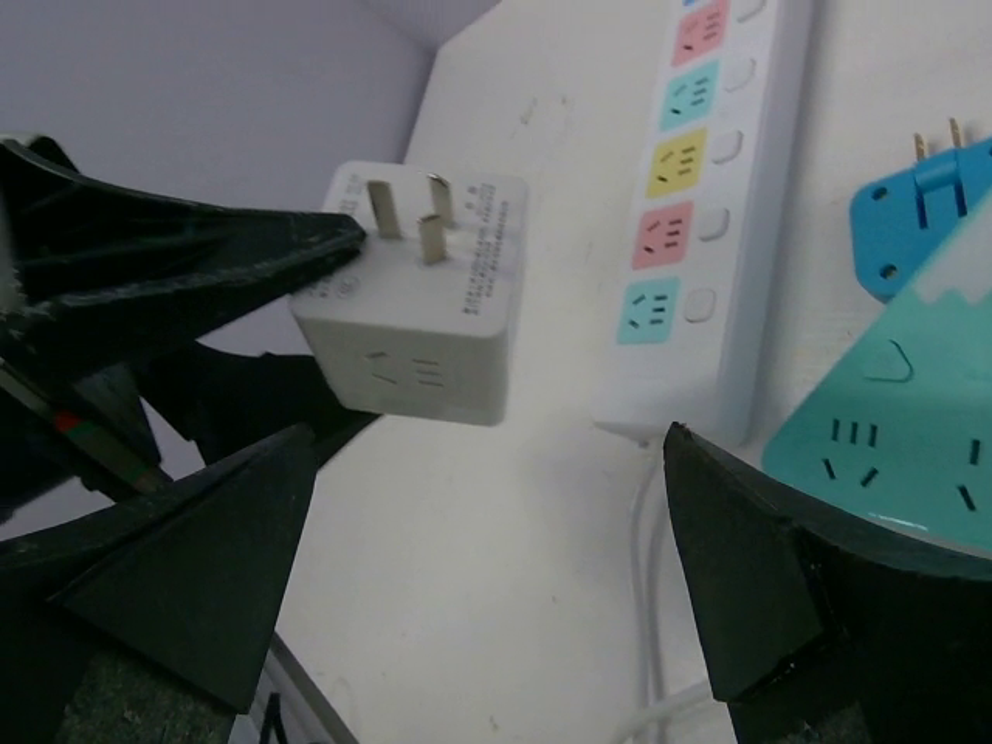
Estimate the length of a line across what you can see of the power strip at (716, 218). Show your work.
Real size ≈ 8.0 cm
Edges: (633, 204), (779, 229)
Size in the image = √((779 - 633)² + (229 - 204)²) = 148 px
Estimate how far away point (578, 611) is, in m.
0.33
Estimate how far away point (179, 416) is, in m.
0.22
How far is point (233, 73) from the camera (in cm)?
62.8
